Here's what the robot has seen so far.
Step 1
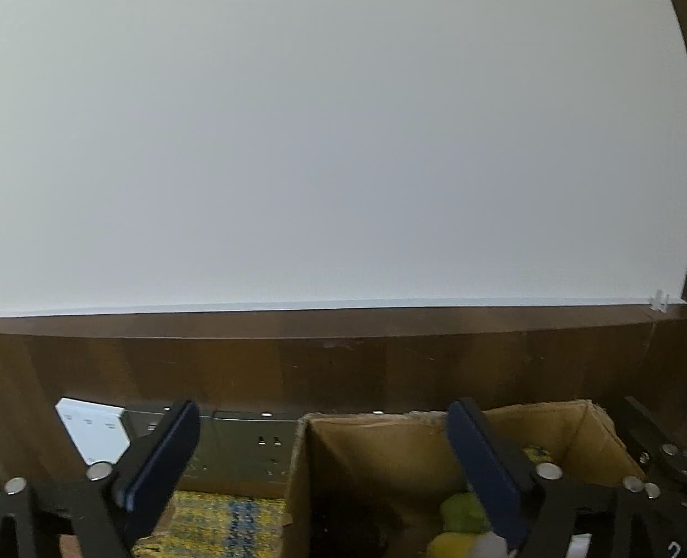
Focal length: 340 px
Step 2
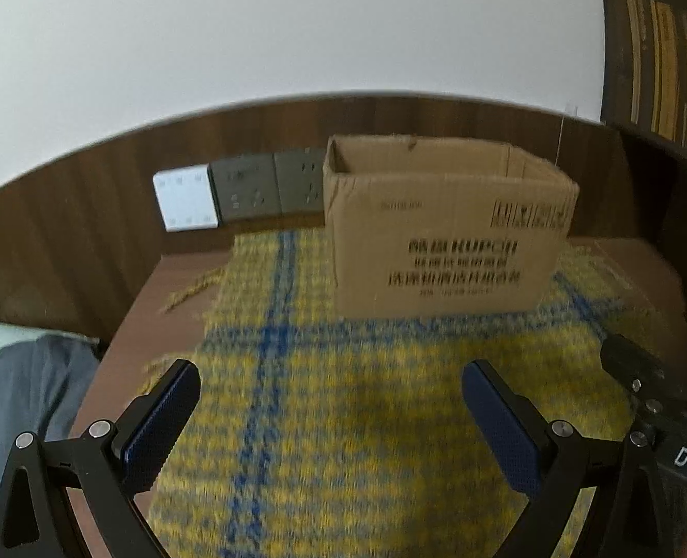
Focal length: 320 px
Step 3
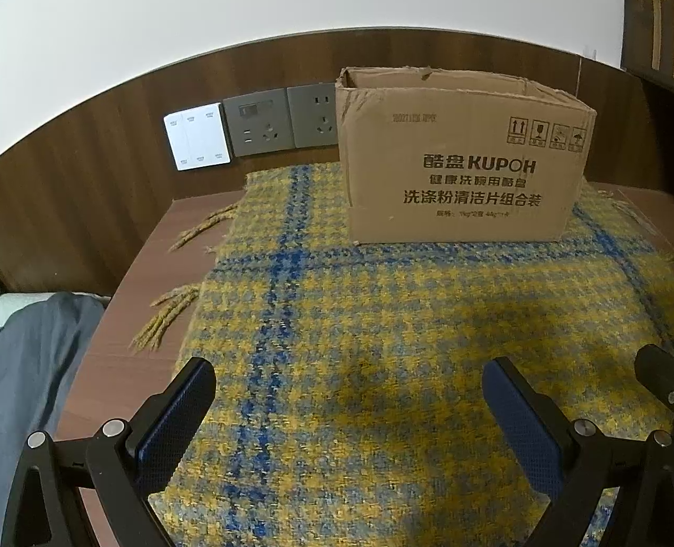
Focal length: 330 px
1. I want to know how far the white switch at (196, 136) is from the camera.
approx. 38 cm
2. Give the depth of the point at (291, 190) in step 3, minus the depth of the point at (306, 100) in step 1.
20 cm
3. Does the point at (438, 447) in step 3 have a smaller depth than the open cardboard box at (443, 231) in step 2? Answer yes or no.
yes
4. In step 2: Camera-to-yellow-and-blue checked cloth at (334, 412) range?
approx. 24 cm
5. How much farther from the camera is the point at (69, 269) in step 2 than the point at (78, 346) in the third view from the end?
24 cm
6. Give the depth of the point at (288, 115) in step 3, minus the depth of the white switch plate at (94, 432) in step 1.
15 cm
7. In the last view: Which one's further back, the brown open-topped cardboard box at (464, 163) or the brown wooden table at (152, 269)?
the brown wooden table
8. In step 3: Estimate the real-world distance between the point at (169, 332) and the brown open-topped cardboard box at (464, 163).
approx. 30 cm
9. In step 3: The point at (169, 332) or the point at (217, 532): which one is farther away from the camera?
the point at (169, 332)
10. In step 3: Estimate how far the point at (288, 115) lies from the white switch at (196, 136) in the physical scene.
approx. 13 cm
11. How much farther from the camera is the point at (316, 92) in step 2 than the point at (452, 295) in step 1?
11 cm
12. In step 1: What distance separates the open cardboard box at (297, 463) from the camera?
approx. 17 cm
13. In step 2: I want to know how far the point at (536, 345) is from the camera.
approx. 27 cm
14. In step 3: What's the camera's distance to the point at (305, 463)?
approx. 17 cm
